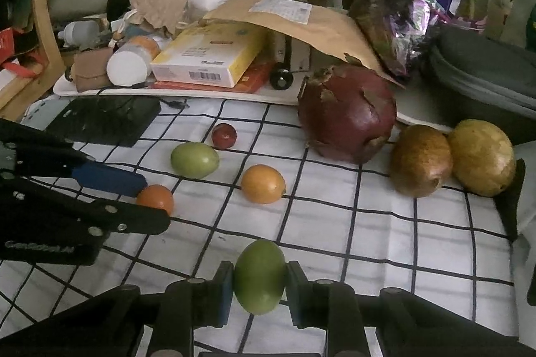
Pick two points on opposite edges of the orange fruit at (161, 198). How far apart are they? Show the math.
Real size ≈ 2.6 cm
Opposite edges: (140, 191), (174, 203)
Size in pixels = √((174 − 140)² + (203 − 191)²) = 36 px
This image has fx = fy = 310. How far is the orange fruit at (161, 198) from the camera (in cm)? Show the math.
Depth = focal length × real size / size in pixels = 310 × 2.6 / 36 = 22.4 cm
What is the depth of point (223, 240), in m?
0.209
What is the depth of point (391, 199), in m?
0.215
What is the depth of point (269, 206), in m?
0.224
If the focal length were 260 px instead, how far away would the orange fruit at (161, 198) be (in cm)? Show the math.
Depth = focal length × real size / size in pixels = 260 × 2.6 / 36 = 18.8 cm
